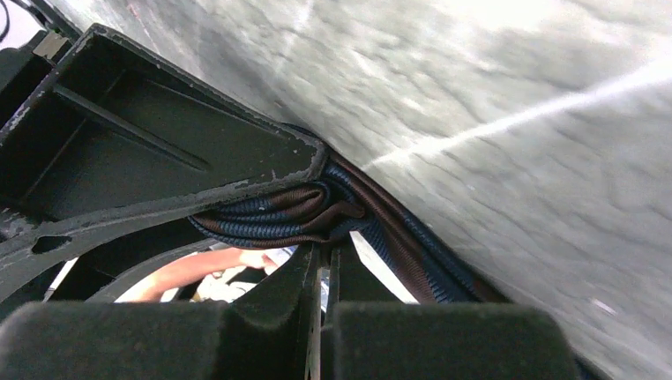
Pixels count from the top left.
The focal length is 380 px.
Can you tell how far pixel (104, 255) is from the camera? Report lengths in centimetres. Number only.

15.4

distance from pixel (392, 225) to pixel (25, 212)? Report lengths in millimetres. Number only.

108

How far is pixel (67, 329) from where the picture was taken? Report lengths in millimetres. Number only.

33

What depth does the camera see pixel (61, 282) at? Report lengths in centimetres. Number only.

15.2

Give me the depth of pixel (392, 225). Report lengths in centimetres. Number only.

12.6

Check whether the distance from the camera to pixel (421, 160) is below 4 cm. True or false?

false

